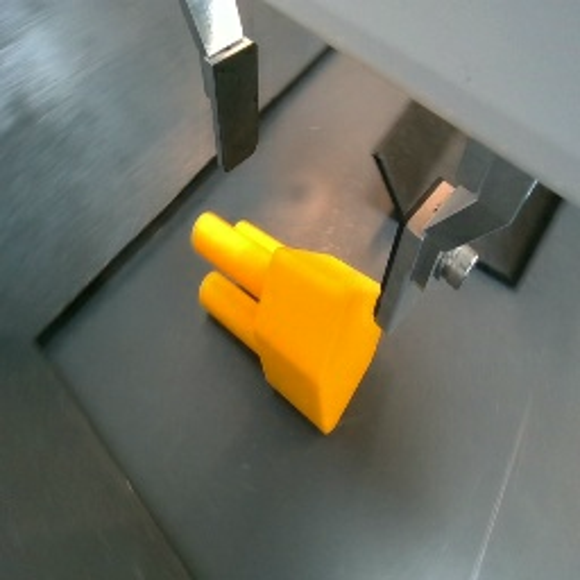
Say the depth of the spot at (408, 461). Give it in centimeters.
Maybe 17.8 cm.
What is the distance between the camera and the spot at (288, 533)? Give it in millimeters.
Looks like 167 mm.
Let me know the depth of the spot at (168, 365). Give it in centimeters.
The camera is 21.5 cm from the spot at (168, 365).
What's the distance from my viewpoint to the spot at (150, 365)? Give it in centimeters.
It's roughly 21.6 cm from the lens.
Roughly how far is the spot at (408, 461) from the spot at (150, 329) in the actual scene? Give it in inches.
Roughly 6.4 in in a straight line.
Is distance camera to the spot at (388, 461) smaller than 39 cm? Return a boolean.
True
